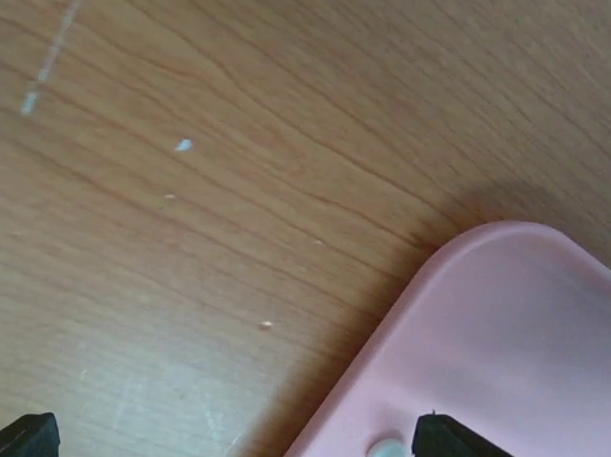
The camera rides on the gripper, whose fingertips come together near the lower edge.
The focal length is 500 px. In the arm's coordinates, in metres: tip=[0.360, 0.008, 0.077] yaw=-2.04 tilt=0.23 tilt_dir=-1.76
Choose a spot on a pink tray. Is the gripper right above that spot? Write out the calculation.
Pink tray: at (515, 338)
Where the gripper would land: (189, 302)
Error right in the picture ≈ 0.119 m
Error up in the picture ≈ -0.026 m
Picture right, in the arm's axes = (cos(yaw), sin(yaw)) = (cos(-2.04), sin(-2.04)) = (-0.452, -0.892)
Picture up, in the arm's axes = (-sin(yaw), cos(yaw)) = (0.892, -0.452)
Move = error right × picture right + error up × picture up = 0.119 × (-0.452, -0.892) + (-0.026) × (0.892, -0.452) = (-0.077, -0.094) m
Target = tip + move = (0.360, 0.008) + (-0.077, -0.094) = (0.283, -0.086) m
Distance to move = √((-0.077)² + (-0.094)²) = 0.122 m
Lined up (within 0.02 m)? 0.122 ≥ 0.02, so no
